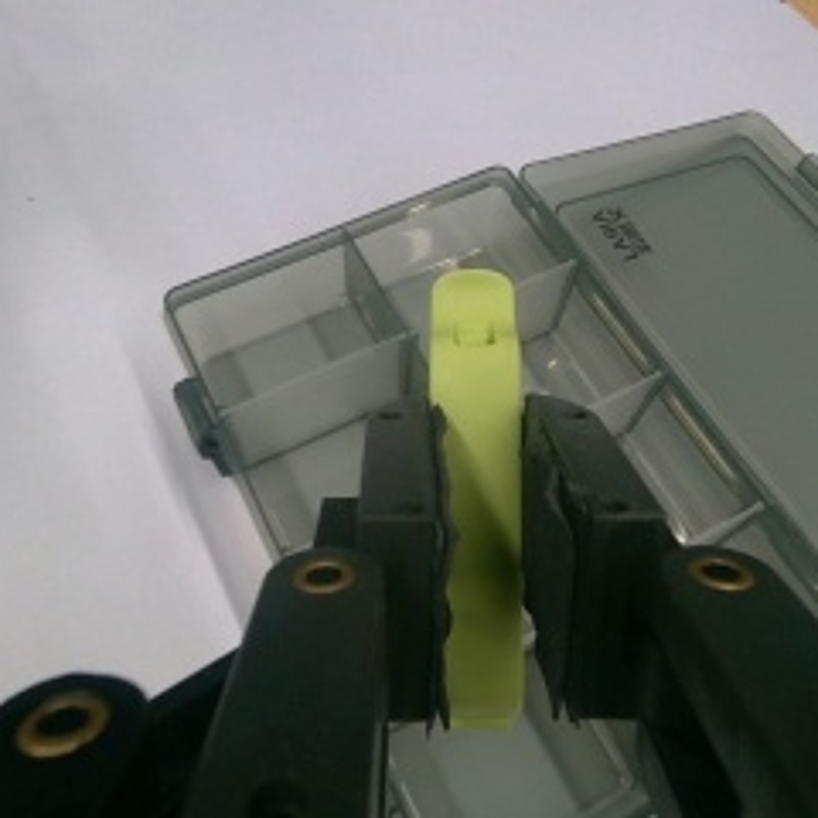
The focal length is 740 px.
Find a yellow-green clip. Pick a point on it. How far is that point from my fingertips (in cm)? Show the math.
Where the fingertips would meet: pixel (469, 465), depth ≈ 11.2 cm
Yellow-green clip: pixel (478, 495), depth ≈ 9.3 cm
Forward = object depth - fingertip depth = 9.3 - 11.2 = -1.9 cm
Right of the fingertips ≈ 0.0 cm
Down from the fingertips ≈ 0.2 cm
Total distance = √(forward² + right² + down²) = √((-1.9)² + 0.0² + 0.2²) = 1.9 cm
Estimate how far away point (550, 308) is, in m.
0.264
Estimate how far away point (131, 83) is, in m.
0.337
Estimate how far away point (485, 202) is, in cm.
27.3
